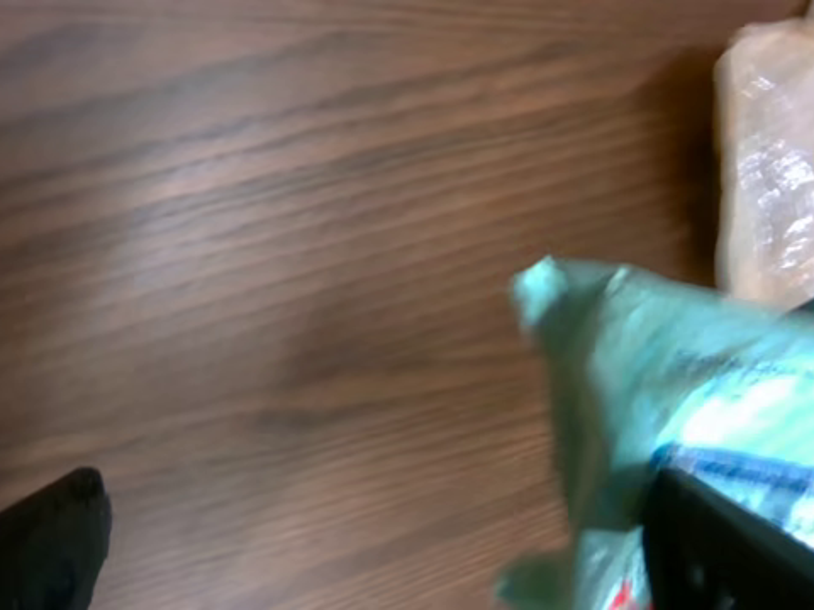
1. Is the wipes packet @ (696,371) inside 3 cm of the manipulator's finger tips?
No.
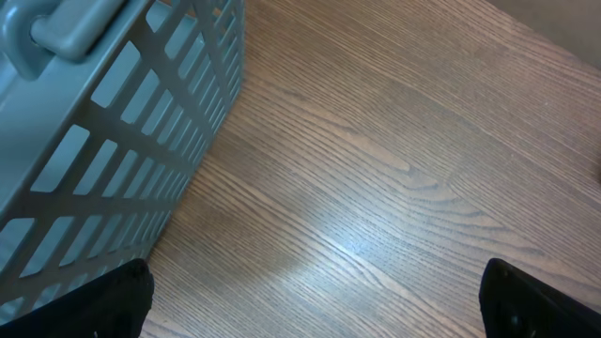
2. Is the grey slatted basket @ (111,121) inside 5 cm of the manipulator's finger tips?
No.
